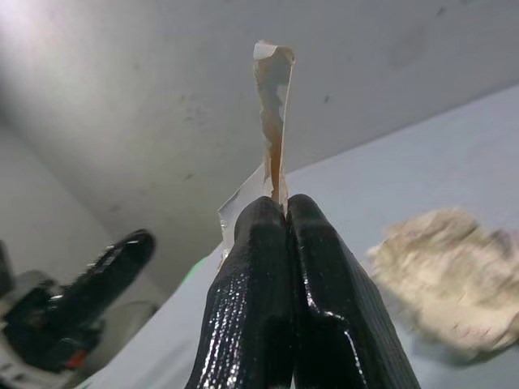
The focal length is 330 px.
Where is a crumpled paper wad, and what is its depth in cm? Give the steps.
Pixel: (450, 271)
Edge pixels: (442, 208), (442, 363)
Apparent span = 363 - 208 = 155 px
Physical span ≈ 11.8 cm
Distance = focal length · physical span / apparent span = 330 · 11.8 / 155 = 25.1 cm
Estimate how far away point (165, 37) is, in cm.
87.9
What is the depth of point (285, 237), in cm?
7.4
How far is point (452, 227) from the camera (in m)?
0.259
